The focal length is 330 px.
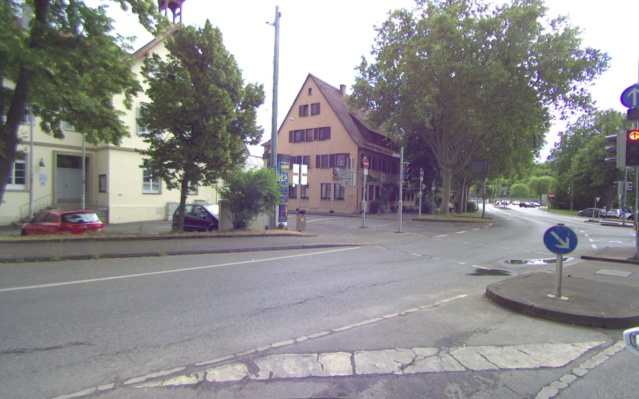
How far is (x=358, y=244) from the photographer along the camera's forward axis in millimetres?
10801

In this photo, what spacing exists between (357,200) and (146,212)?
62.0 ft

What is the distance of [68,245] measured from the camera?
800 centimetres

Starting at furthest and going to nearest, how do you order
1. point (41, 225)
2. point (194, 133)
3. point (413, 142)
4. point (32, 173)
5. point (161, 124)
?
point (413, 142) > point (32, 173) > point (41, 225) > point (194, 133) > point (161, 124)

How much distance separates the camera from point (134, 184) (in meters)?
21.5

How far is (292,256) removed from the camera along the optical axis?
8.40 metres

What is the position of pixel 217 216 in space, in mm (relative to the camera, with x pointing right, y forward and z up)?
(-4348, 13669, -577)

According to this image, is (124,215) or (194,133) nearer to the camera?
(194,133)

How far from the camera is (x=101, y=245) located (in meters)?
8.27

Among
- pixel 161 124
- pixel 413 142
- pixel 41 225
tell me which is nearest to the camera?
pixel 161 124

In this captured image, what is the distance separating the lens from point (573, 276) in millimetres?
6081

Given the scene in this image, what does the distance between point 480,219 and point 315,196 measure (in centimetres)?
1612

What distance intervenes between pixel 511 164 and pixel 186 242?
4636 cm

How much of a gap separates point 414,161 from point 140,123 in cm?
3034

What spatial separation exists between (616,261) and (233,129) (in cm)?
1173

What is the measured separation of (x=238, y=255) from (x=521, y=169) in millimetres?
54736

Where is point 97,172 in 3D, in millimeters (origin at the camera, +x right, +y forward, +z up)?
(-14706, 21481, 1847)

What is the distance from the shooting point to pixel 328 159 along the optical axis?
111 ft

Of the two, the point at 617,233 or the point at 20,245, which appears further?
the point at 617,233

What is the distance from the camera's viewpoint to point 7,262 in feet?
22.0

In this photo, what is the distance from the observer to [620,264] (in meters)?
8.12

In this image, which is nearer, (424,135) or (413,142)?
(424,135)

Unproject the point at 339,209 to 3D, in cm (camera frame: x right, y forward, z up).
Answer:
(176, 3333, -74)
